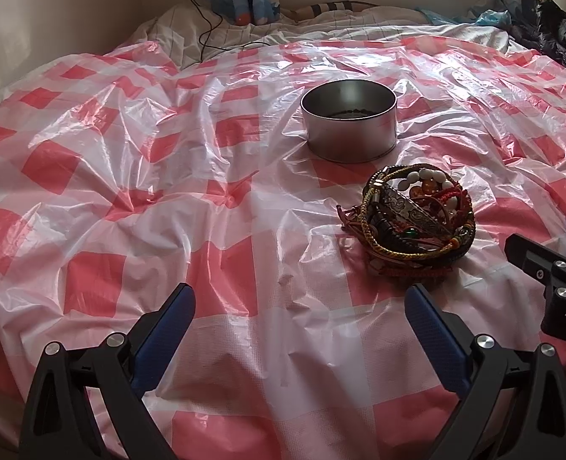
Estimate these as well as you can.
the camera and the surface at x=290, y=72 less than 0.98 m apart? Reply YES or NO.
YES

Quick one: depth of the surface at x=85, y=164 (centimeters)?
~20.9 cm

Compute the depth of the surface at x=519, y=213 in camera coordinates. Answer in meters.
~0.139 m

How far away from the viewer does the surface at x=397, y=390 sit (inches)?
~3.8 in

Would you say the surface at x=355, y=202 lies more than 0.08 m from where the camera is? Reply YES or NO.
YES

